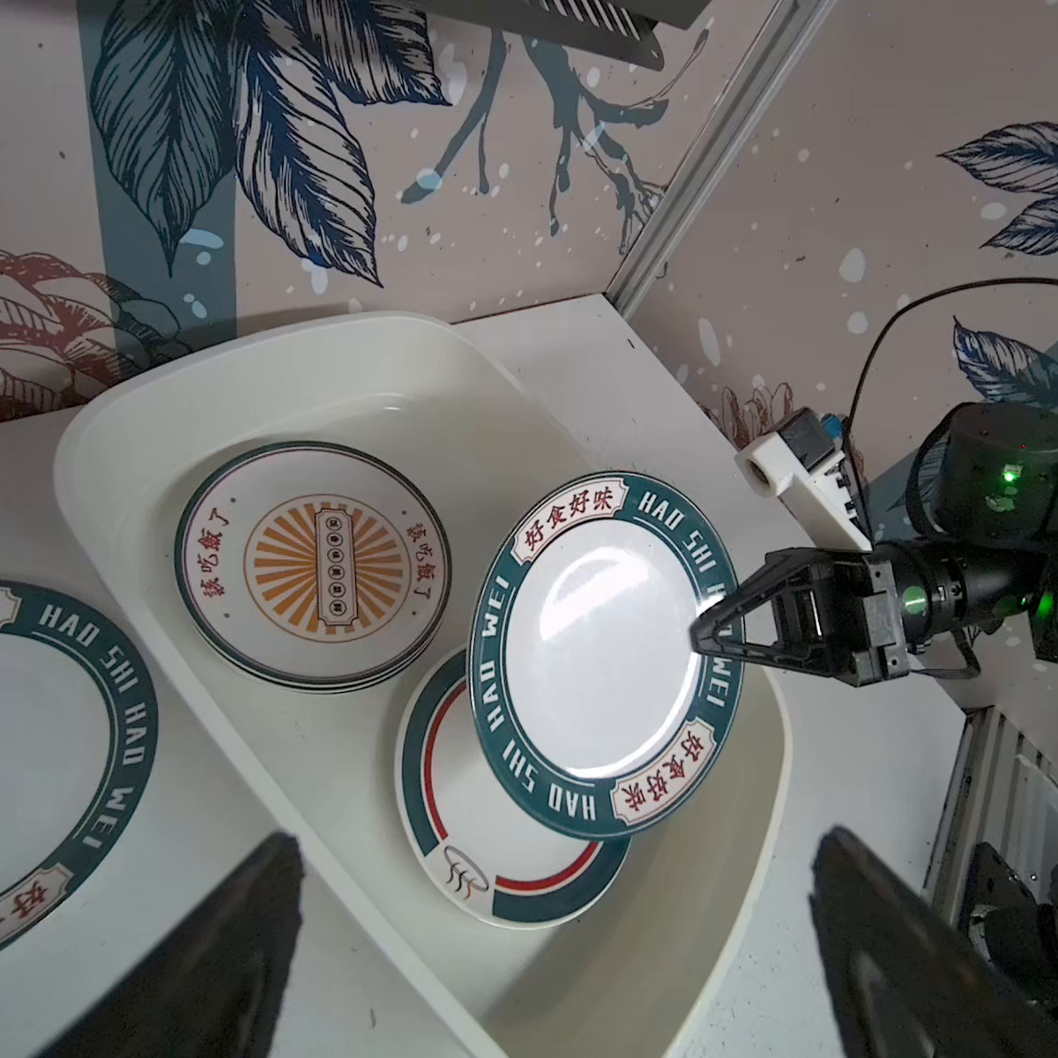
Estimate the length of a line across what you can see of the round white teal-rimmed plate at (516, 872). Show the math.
True size: about 16.3 cm
Edges: (404, 715), (576, 914)
Size in pixels = sqrt((576 - 404)^2 + (914 - 715)^2) = 263 px
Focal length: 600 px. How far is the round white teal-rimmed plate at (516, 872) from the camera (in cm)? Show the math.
Depth = focal length * true size / size in pixels = 600 * 16.3 / 263 = 37.2 cm
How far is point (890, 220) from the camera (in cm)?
65.6
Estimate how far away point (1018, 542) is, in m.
0.329
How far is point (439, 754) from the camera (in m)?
0.405
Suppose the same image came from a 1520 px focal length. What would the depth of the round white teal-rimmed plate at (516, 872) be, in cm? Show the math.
Depth = focal length * true size / size in pixels = 1520 * 16.3 / 263 = 94.2 cm
